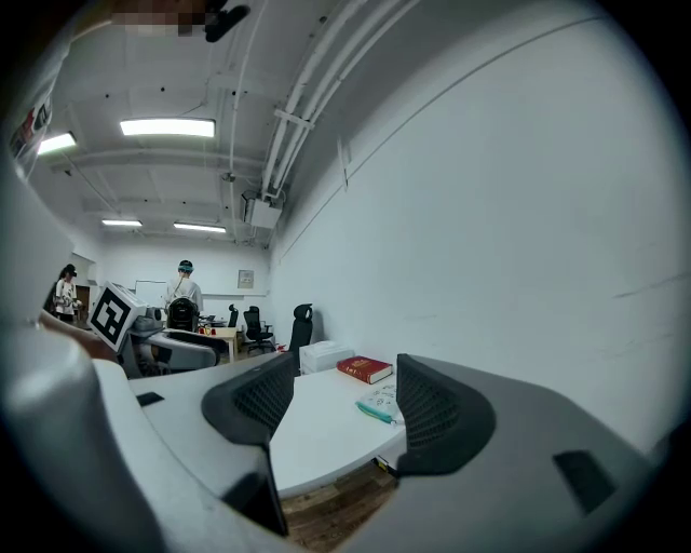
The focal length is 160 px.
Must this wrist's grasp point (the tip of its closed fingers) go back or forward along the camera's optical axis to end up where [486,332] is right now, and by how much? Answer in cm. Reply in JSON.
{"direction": "forward", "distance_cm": 33.8}

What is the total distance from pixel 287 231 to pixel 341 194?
196.7cm

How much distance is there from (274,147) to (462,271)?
2045 millimetres

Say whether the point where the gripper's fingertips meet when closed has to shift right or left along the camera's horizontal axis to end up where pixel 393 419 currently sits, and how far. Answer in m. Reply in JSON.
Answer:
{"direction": "right", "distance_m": 0.167}

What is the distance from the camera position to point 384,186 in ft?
2.992

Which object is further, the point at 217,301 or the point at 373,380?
the point at 217,301

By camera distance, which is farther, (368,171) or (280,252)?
(280,252)

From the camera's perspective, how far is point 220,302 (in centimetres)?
404.8

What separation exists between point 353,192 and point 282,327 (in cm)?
292.0

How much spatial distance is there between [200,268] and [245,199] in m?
2.973

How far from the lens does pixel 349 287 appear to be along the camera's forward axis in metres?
1.185

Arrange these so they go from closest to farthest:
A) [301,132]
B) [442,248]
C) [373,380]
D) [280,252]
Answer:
[442,248] < [373,380] < [301,132] < [280,252]

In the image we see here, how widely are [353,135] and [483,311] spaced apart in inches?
67.25

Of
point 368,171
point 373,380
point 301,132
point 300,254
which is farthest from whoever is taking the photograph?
point 300,254

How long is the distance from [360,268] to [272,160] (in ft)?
5.620

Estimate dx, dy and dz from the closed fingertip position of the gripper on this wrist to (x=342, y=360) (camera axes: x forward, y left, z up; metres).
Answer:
(0.827, 0.000, -0.475)

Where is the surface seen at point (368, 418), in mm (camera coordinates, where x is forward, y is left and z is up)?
(436, -83, -481)

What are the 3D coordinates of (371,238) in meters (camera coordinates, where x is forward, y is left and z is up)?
(0.998, -0.176, 0.228)

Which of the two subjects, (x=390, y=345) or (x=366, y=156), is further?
(x=366, y=156)

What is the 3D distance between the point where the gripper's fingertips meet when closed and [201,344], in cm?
26.6

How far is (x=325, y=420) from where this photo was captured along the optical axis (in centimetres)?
43.6

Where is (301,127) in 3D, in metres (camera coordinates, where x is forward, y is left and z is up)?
(1.234, 0.408, 1.420)

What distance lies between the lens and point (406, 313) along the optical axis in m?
0.751

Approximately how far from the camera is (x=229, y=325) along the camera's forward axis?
3.523 m

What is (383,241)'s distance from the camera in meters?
0.909

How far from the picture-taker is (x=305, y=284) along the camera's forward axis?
2014mm

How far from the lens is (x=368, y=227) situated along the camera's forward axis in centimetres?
103.1
